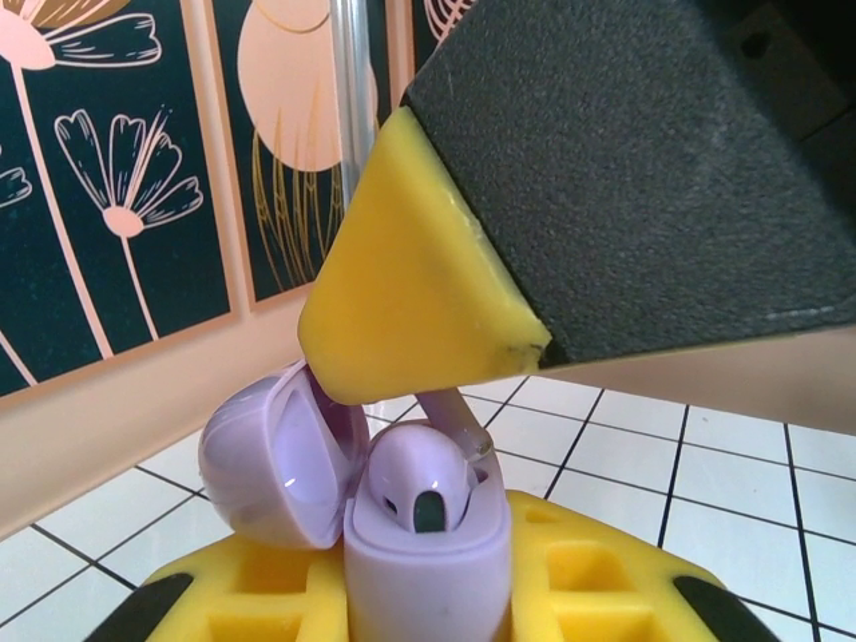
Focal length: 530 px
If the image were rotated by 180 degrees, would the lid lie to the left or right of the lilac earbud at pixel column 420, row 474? right
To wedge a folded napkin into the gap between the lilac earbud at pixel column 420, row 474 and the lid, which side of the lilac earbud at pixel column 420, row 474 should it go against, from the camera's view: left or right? left
